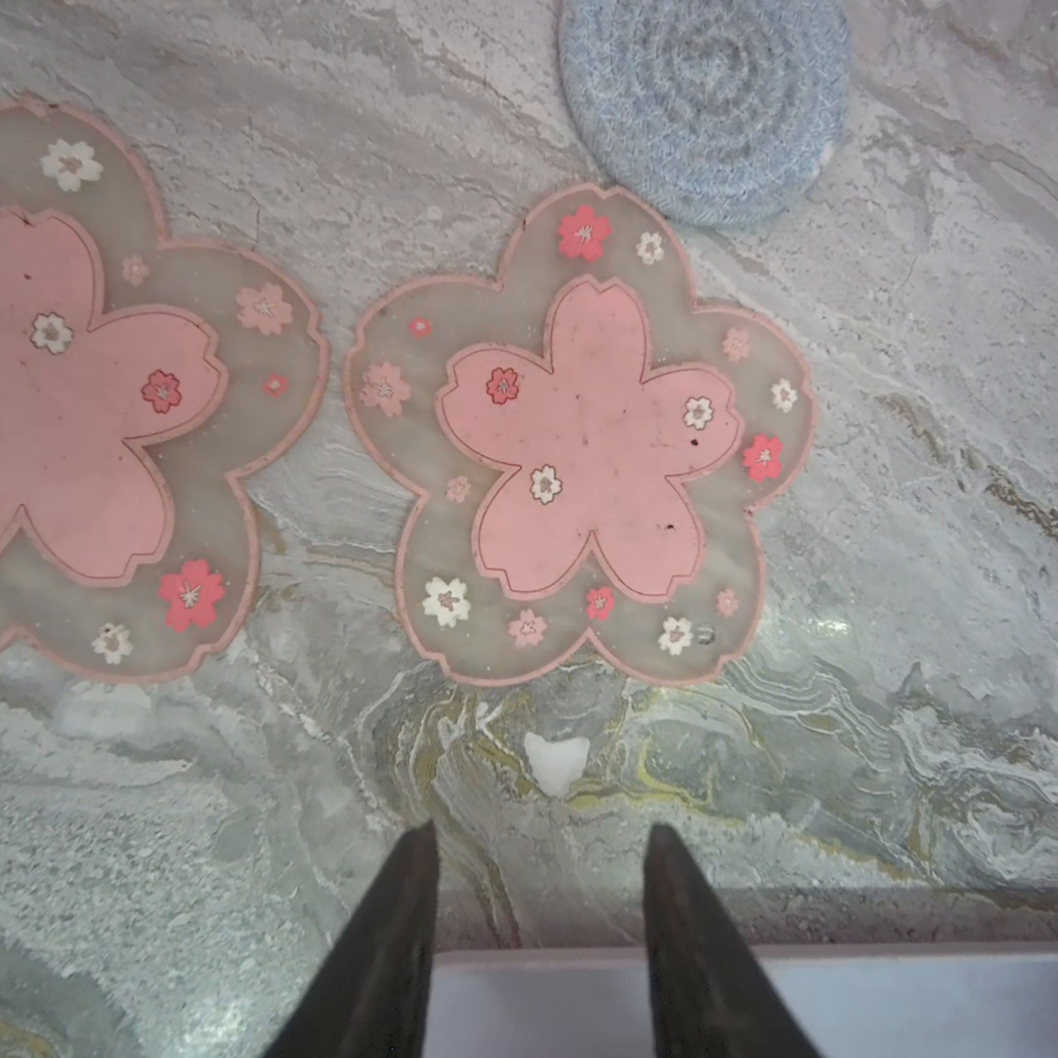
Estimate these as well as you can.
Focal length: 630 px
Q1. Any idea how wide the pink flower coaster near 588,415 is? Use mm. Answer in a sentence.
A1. To fit around the pink flower coaster near 588,415, the fingers should spread 139 mm.

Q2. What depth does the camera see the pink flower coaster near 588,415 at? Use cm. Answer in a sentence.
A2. The z-distance from the camera to the pink flower coaster near 588,415 is 20.4 cm.

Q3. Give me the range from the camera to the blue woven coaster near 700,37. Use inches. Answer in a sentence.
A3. The blue woven coaster near 700,37 sits 8.3 in from the camera.

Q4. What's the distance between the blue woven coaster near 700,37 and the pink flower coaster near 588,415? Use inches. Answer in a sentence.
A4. As the crow flies, the blue woven coaster near 700,37 to the pink flower coaster near 588,415 is 5.0 in.

